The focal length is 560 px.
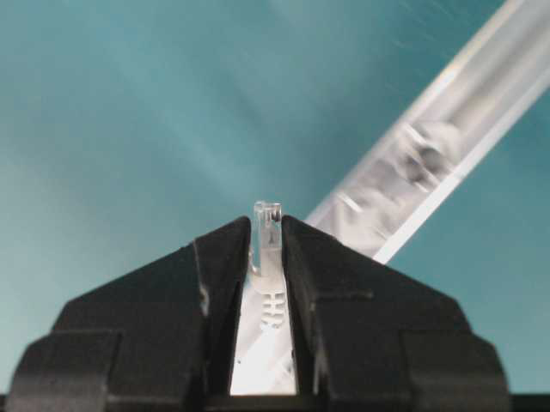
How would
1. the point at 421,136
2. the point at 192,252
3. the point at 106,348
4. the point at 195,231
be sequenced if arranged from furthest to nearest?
1. the point at 195,231
2. the point at 421,136
3. the point at 192,252
4. the point at 106,348

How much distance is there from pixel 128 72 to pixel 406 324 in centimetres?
20.1

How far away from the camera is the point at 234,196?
239mm

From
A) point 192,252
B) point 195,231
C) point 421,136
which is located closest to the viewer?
point 192,252

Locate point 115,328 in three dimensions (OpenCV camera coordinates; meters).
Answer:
(-0.022, 0.016, 0.078)

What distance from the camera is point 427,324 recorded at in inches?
3.17

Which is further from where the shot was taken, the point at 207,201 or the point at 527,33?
the point at 207,201

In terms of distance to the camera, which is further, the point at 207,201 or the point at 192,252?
the point at 207,201

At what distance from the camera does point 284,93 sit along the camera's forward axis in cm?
23.9

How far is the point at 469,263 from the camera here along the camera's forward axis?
0.753 ft

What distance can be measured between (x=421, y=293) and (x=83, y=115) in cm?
20.0

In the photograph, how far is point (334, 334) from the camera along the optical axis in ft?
0.258

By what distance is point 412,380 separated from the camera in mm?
70

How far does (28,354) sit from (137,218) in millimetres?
173

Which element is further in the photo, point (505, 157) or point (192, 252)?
point (505, 157)

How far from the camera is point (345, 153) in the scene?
235 millimetres

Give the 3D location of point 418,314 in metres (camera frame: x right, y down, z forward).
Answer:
(0.022, 0.015, 0.083)

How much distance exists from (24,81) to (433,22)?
0.596ft

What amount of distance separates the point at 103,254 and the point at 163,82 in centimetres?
8.0

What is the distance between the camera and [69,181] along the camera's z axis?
24.7 cm

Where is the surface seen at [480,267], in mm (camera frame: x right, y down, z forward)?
(86, 22, 229)

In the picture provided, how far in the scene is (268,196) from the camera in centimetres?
23.7
